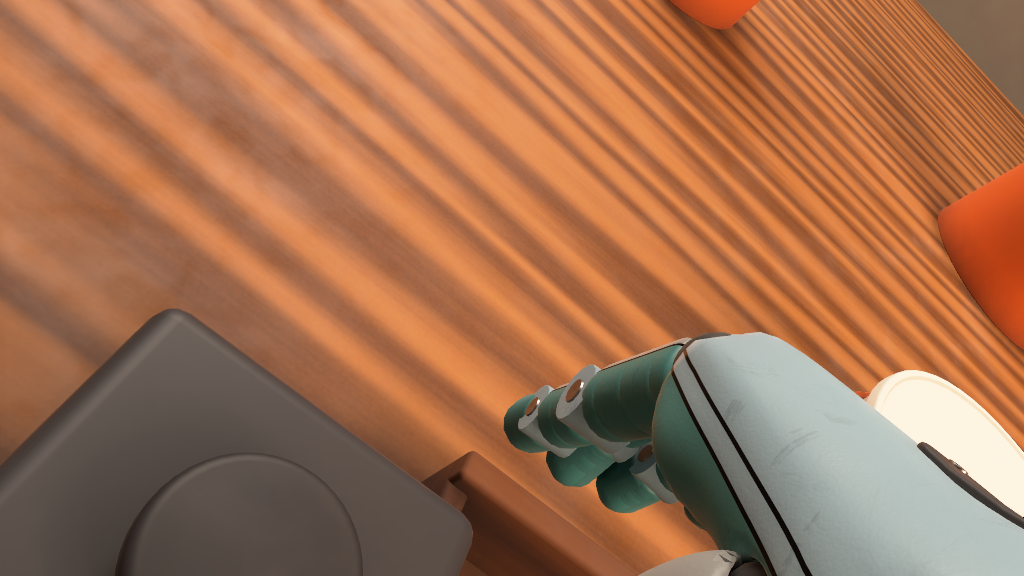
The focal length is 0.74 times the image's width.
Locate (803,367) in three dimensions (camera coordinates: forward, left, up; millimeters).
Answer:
(122, -47, -13)

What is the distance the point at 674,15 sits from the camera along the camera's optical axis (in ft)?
2.824

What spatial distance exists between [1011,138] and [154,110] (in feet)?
5.935

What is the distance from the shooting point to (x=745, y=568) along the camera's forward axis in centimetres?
9.6

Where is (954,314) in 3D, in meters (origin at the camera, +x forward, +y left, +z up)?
(0.917, -0.534, -0.032)

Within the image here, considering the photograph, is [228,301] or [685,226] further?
[685,226]

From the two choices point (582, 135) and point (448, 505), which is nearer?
point (448, 505)

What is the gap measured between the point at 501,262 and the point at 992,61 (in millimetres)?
2087

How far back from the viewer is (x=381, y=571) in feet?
0.881

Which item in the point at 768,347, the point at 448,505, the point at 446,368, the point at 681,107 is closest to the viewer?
the point at 768,347

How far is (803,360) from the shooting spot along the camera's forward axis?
0.409ft

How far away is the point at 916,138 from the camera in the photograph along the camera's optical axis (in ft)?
3.950

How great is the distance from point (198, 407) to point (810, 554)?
0.734ft

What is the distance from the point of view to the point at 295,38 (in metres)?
0.474

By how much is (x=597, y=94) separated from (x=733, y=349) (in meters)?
0.567

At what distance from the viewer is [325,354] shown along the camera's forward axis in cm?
37.5

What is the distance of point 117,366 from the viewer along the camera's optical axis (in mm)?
251

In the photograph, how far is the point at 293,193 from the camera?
41.3cm

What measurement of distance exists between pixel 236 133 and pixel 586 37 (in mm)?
397

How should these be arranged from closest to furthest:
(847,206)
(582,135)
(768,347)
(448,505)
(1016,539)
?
(1016,539) → (768,347) → (448,505) → (582,135) → (847,206)

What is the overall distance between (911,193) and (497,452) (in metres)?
0.880

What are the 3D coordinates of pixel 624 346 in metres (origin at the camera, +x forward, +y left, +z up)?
(0.516, -0.076, -0.040)

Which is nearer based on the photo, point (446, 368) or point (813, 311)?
point (446, 368)
